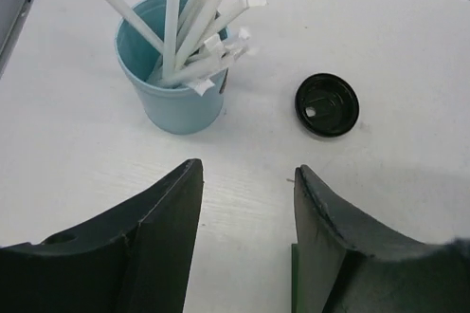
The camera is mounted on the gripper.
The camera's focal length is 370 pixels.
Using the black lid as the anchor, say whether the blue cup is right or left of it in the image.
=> left
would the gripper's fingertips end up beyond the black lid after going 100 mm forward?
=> no
